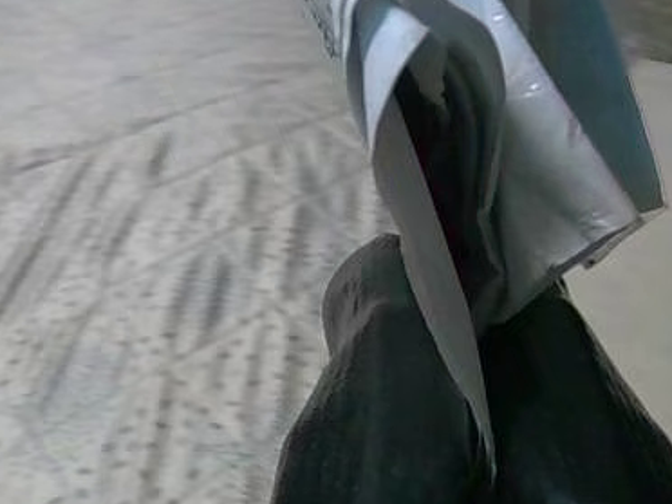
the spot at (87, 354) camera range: 0.543 m
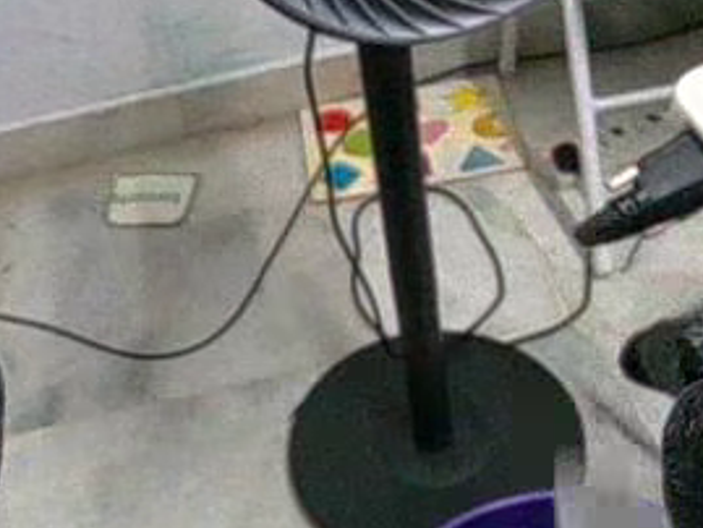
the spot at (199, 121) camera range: 1.404 m
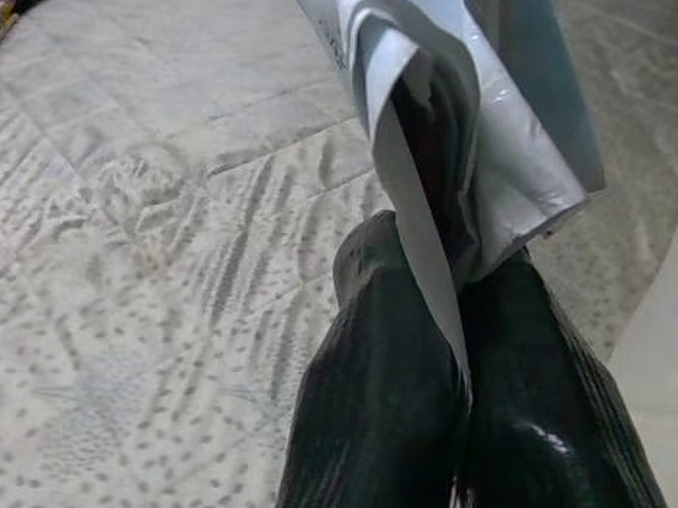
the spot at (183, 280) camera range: 0.555 m
